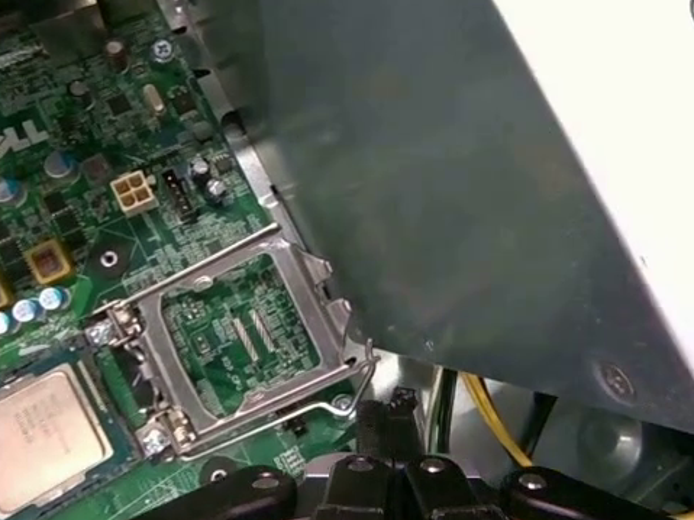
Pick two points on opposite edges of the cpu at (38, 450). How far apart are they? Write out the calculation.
Real size ≈ 3.3 cm
Opposite edges: (8, 389), (61, 496)
Size in the image = √((61 - 8)² + (496 - 389)²) = 119 px
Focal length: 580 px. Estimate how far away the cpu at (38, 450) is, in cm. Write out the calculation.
Depth = focal length × real size / size in the image = 580 × 3.3 / 119 = 16.1 cm
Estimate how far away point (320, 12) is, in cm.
10.3
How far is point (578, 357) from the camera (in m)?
0.077
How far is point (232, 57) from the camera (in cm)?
17.4
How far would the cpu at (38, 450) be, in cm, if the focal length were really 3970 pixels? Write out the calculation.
Depth = focal length × real size / size in the image = 3970 × 3.3 / 119 = 110.1 cm
